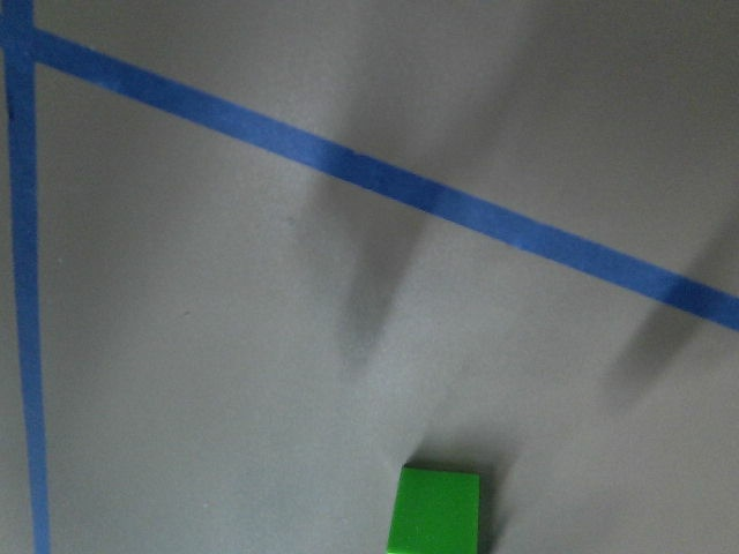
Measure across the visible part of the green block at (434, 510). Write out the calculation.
Physical size ≈ 3.2 cm
Edges: (395, 510), (478, 512)
Size in the image = √((478 − 395)² + (512 − 510)²) = 83 px
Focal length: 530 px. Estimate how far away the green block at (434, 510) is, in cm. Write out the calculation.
Distance = focal length × physical size / size in the image = 530 × 3.2 / 83 = 20.4 cm
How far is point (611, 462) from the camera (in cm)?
20.4
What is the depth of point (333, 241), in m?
0.180
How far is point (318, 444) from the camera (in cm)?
22.9
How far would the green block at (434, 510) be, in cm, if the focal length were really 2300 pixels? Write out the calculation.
Distance = focal length × physical size / size in the image = 2300 × 3.2 / 83 = 88.7 cm
